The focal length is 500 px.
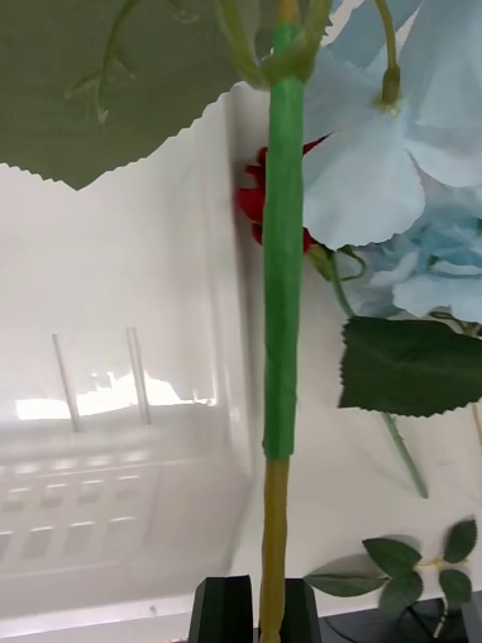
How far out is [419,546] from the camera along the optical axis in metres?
0.425

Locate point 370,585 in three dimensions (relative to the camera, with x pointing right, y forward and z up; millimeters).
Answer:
(116, 430, -238)

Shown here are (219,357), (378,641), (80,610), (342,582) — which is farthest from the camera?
(378,641)

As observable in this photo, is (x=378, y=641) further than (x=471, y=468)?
Yes

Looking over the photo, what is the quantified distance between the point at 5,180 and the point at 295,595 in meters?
0.281

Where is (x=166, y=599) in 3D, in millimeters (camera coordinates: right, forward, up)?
(-41, 263, -151)

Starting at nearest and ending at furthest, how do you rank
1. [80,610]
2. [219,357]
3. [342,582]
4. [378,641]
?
[80,610]
[219,357]
[342,582]
[378,641]

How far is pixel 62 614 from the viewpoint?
259 mm

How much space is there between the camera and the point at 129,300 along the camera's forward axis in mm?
324

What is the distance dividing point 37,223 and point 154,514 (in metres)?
0.195

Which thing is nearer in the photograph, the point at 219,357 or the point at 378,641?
the point at 219,357

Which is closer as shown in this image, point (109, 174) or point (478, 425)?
point (109, 174)

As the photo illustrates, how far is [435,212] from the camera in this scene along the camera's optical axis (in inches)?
11.80

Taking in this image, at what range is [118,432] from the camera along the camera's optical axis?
353mm

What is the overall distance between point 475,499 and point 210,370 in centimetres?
26.2

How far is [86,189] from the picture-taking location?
0.981 feet

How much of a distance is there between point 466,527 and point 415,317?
0.214 metres

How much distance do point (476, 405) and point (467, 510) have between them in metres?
0.106

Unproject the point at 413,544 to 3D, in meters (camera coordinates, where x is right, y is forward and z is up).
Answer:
(0.152, 0.424, -0.198)

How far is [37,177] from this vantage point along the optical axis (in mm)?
294

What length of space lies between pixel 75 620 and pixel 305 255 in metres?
0.253

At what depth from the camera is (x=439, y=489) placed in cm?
40.6

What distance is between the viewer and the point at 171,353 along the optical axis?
338 millimetres
